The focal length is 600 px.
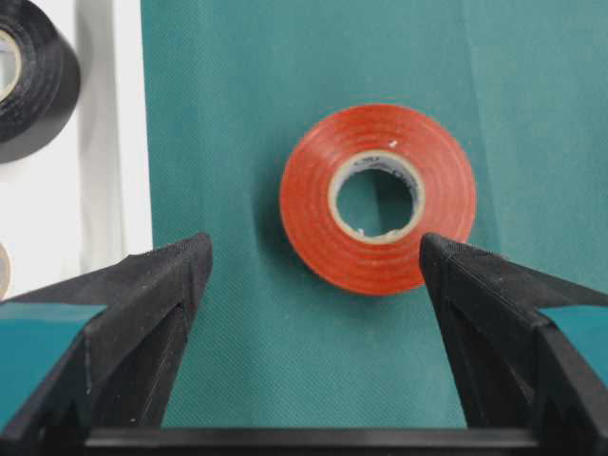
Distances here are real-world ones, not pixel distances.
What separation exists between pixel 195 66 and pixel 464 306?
0.178m

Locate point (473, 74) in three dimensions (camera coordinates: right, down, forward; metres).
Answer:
(0.075, -0.063, 0.254)

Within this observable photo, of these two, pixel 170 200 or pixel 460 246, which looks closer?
pixel 460 246

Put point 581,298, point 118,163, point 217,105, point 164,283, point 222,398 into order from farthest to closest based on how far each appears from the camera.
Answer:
point 217,105, point 222,398, point 118,163, point 164,283, point 581,298

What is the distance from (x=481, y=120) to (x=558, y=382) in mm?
182

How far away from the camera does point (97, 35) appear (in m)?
0.264

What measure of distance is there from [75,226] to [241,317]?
0.079 m

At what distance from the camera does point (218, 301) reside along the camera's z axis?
24.2 cm

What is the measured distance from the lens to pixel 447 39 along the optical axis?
0.257 meters

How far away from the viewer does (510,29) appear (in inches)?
10.10

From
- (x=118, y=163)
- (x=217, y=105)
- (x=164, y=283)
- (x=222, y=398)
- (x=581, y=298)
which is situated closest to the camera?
(x=581, y=298)

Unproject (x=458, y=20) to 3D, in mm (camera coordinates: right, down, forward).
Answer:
(70, -87, 259)

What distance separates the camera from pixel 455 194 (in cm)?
22.6

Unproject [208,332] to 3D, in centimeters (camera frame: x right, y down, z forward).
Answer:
(-3.4, 4.3, 24.0)

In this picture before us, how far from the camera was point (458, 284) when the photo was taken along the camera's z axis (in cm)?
12.8

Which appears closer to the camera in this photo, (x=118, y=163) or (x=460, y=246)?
(x=460, y=246)

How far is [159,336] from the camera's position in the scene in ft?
0.458

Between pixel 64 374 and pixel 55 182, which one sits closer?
pixel 64 374

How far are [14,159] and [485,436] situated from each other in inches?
9.07

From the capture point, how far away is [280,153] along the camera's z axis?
0.827ft

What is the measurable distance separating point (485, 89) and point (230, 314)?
141mm

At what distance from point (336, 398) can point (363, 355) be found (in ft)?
0.063

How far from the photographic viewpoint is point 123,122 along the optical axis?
21.4 centimetres
